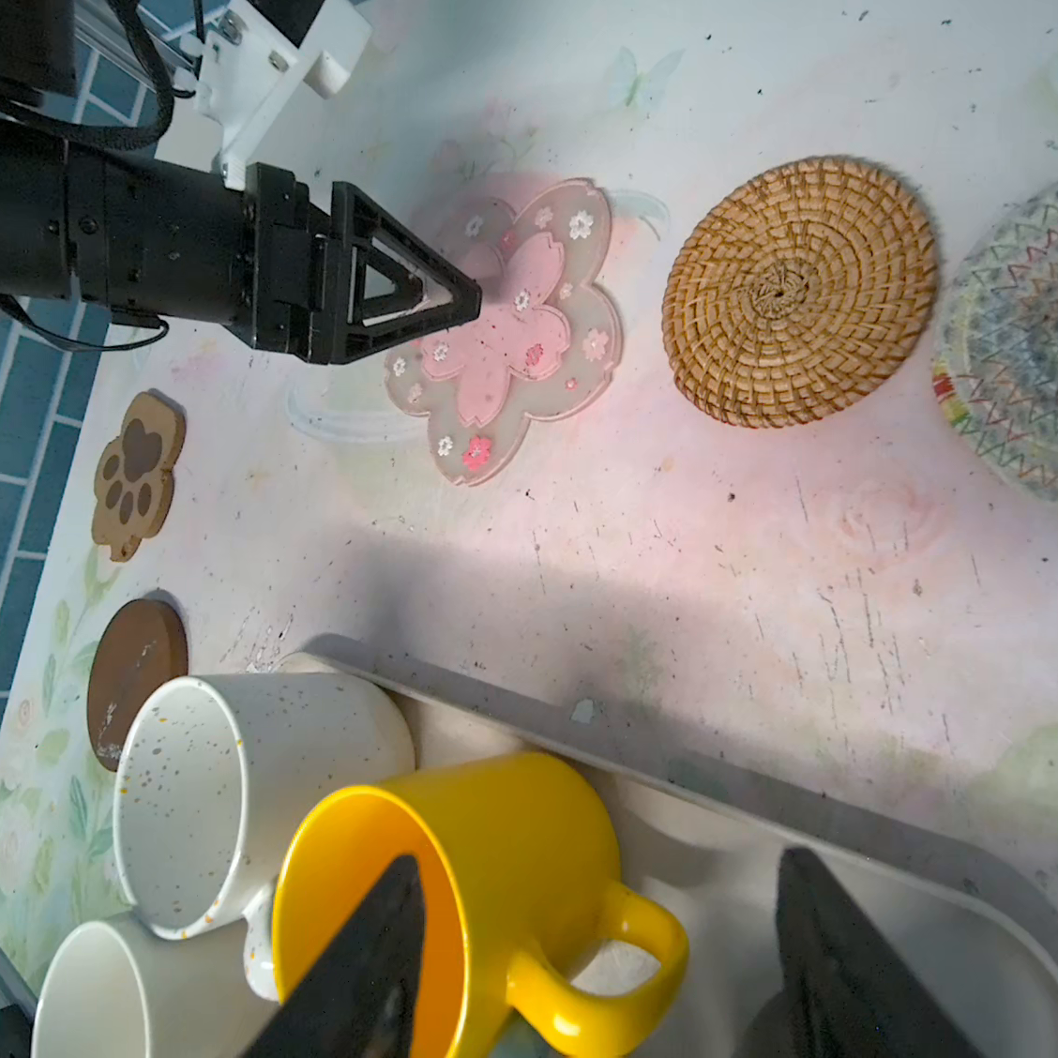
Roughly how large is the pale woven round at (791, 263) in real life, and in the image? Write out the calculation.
Actual size ≈ 10.7 cm
Edge pixels: (769, 171), (829, 413)
Apparent size = sqrt((829 - 769)^2 + (413 - 171)^2) = 249 px
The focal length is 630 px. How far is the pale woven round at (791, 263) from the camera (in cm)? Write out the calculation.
Depth = focal length * actual size / apparent size = 630 * 10.7 / 249 = 27.1 cm
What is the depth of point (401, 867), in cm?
9.2
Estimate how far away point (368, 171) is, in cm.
42.4
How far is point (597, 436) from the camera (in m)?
0.297
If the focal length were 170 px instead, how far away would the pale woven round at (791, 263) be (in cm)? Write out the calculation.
Depth = focal length * actual size / apparent size = 170 * 10.7 / 249 = 7.3 cm
